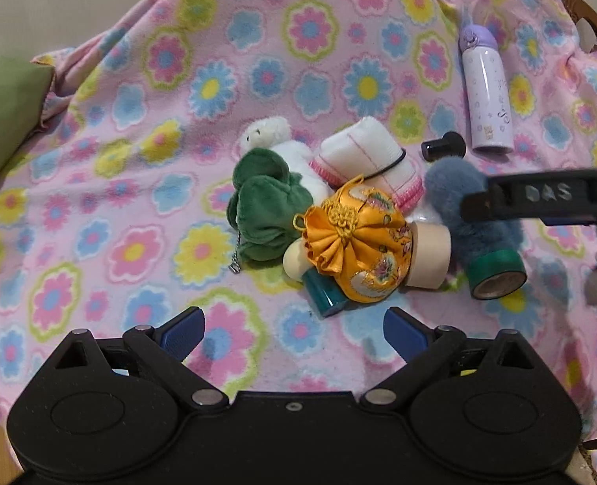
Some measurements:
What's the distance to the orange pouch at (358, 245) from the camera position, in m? I'd estimate 0.175 meters.
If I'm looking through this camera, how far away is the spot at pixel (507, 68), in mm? It's about 290 millimeters away.
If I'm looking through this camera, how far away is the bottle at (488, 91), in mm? 286 millimeters, roughly.
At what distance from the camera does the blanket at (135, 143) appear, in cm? Looks like 30.2 centimeters.
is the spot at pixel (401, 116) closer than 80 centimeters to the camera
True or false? true
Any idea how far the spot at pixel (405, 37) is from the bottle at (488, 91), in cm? The distance is about 12.8 centimeters.
